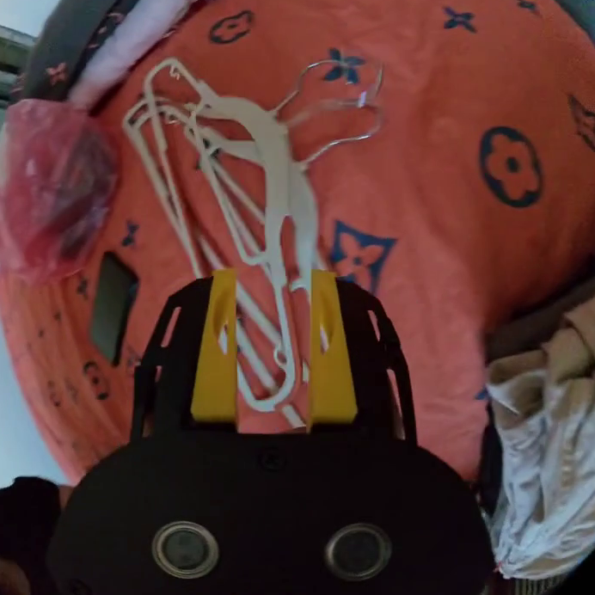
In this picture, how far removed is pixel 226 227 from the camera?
0.26 m

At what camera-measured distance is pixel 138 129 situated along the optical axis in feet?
0.82

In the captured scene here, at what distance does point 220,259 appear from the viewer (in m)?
0.26

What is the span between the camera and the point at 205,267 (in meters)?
0.26

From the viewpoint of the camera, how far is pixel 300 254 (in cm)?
23.5

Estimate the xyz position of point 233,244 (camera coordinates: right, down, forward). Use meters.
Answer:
(-0.072, -0.060, 0.265)

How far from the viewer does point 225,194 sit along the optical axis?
252mm

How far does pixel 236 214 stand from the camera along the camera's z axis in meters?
0.25

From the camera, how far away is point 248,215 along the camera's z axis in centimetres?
25.2

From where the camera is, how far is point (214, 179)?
0.25 m
